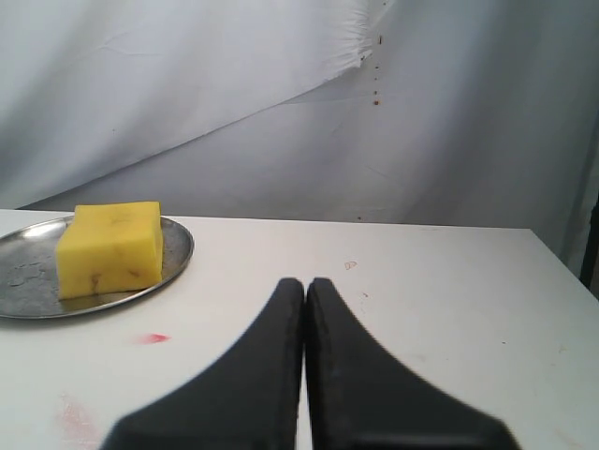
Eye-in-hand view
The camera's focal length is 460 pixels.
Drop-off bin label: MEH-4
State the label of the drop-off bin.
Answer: MEH-4
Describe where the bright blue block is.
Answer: The block is yellow, not blue; it's on the left.
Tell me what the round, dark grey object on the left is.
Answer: It looks like a shallow metal plate or tray.
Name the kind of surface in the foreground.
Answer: A white tabletop with reddish marks
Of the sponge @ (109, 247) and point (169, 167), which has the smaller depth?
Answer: The sponge @ (109, 247) is in front.
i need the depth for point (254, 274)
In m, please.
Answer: Approximately 0.571 meters.
